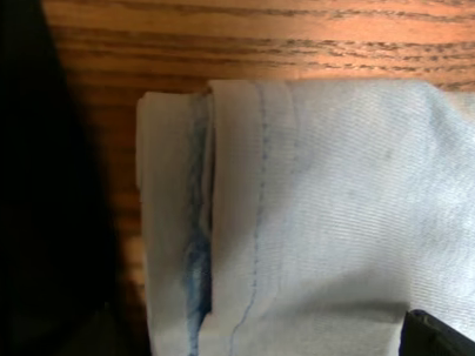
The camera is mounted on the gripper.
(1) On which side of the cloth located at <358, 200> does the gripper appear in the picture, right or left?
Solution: left
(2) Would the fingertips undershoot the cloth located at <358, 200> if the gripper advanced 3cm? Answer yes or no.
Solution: no
